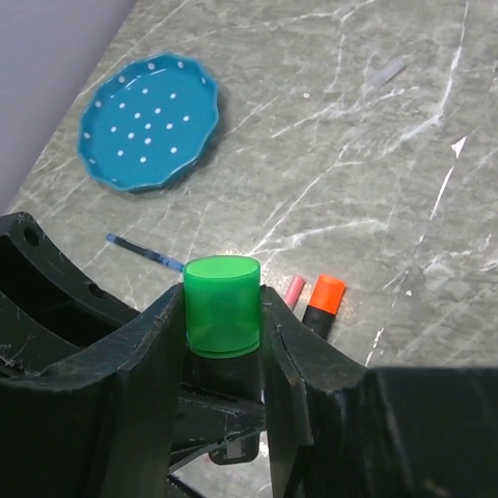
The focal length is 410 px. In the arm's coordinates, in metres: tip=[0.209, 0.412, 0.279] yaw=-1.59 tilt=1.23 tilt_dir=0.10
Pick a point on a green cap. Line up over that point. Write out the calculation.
Green cap: pixel (222, 284)
Going straight down, the gripper lands at: (221, 297)
Error right in the image ~ 0.006 m
Error up in the image ~ 0.001 m
Image right, in the arm's axes = (cos(yaw), sin(yaw)) = (cos(-1.59), sin(-1.59)) = (-0.019, -1.000)
Image up, in the arm's axes = (-sin(yaw), cos(yaw)) = (1.000, -0.019)
Move = error right * image right + error up * image up = 0.006 * (-0.019, -1.000) + 0.001 * (1.000, -0.019) = (0.001, -0.006) m
Goal = tip + move = (0.209, 0.412) + (0.001, -0.006) = (0.210, 0.406) m
Length of the move = sqrt(0.001**2 + (-0.006)**2) = 0.006 m
Lined up before moving (within 0.02 m)? 0.006 < 0.02, so yes
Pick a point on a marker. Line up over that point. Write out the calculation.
Marker: pixel (322, 310)
Going straight down, the gripper lands at: (221, 297)
Error right in the image ~ 0.007 m
Error up in the image ~ 0.038 m, after correcting for the viewing angle (in raw pixels, the point is below the landing spot)
Image right, in the arm's axes = (cos(yaw), sin(yaw)) = (cos(-1.59), sin(-1.59)) = (-0.019, -1.000)
Image up, in the arm's axes = (-sin(yaw), cos(yaw)) = (1.000, -0.019)
Move = error right * image right + error up * image up = 0.007 * (-0.019, -1.000) + 0.038 * (1.000, -0.019) = (0.038, -0.008) m
Goal = tip + move = (0.209, 0.412) + (0.038, -0.008) = (0.247, 0.404) m
Length of the move = sqrt(0.038**2 + (-0.008)**2) = 0.039 m
Lined up before moving (within 0.02 m)? 0.039 >= 0.02, so no
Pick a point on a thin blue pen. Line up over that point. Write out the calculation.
Thin blue pen: pixel (171, 264)
Going straight down, the gripper lands at: (221, 297)
Error right in the image ~ -0.156 m
Error up in the image ~ 0.100 m
Image right, in the arm's axes = (cos(yaw), sin(yaw)) = (cos(-1.59), sin(-1.59)) = (-0.019, -1.000)
Image up, in the arm's axes = (-sin(yaw), cos(yaw)) = (1.000, -0.019)
Move = error right * image right + error up * image up = -0.156 * (-0.019, -1.000) + 0.100 * (1.000, -0.019) = (0.103, 0.154) m
Goal = tip + move = (0.209, 0.412) + (0.103, 0.154) = (0.312, 0.566) m
Length of the move = sqrt(0.103**2 + 0.154**2) = 0.185 m
Lined up before moving (within 0.02 m)? 0.185 >= 0.02, so no
